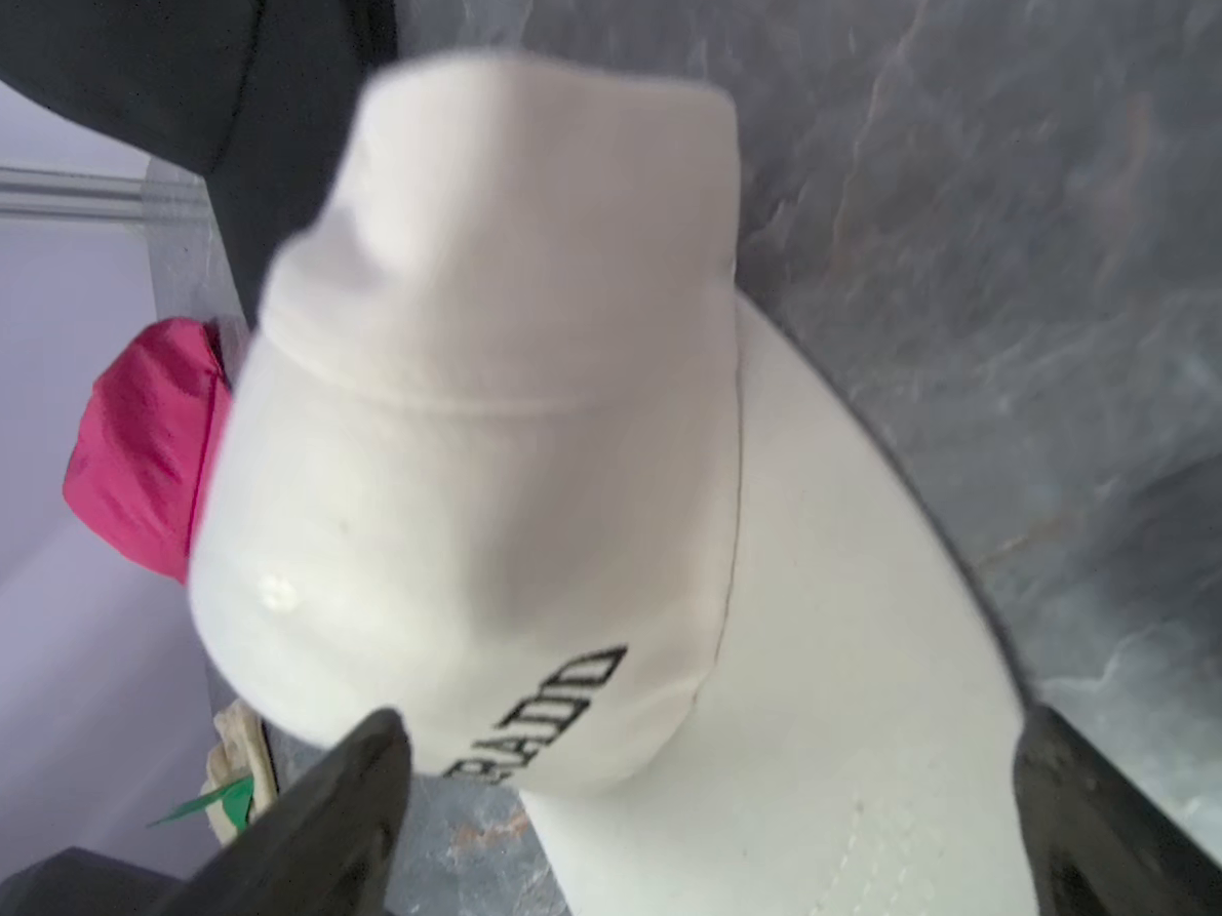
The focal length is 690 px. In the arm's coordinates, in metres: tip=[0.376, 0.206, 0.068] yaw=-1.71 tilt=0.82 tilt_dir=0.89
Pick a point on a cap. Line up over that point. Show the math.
Cap: at (737, 752)
Where the gripper would land: (895, 627)
Gap right in the picture ≈ -0.035 m
Gap up in the picture ≈ -0.037 m
Picture right, in the arm's axes = (cos(yaw), sin(yaw)) = (cos(-1.71), sin(-1.71)) = (-0.139, -0.990)
Picture up, in the arm's axes = (-sin(yaw), cos(yaw)) = (0.990, -0.139)
Move = gap right × picture right + gap up × picture up = -0.035 × (-0.139, -0.990) + (-0.037) × (0.990, -0.139) = (-0.032, 0.040) m
Goal = tip + move = (0.376, 0.206) + (-0.032, 0.040) = (0.344, 0.246) m
Length of the move = √((-0.032)² + 0.040²) = 0.051 m
Lined up to begin with (within 0.02 m)? 0.051 ≥ 0.02, so no
